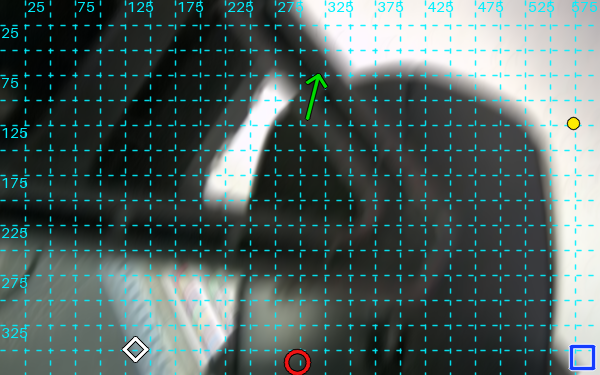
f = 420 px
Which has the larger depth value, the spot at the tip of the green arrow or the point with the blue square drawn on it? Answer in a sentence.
For the spot at the tip of the green arrow versus the point with the blue square drawn on it, the deeper object is the point with the blue square drawn on it.
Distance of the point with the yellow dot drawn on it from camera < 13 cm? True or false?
false
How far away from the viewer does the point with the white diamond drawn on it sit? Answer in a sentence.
From the viewpoint of this photo, the point with the white diamond drawn on it is 47.3 cm away.
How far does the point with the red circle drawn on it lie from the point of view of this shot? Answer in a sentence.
The range from the camera to the point with the red circle drawn on it is 7.6 cm.
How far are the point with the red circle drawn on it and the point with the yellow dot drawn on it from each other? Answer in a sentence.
The distance of the point with the red circle drawn on it from the point with the yellow dot drawn on it is about 23.9 cm.
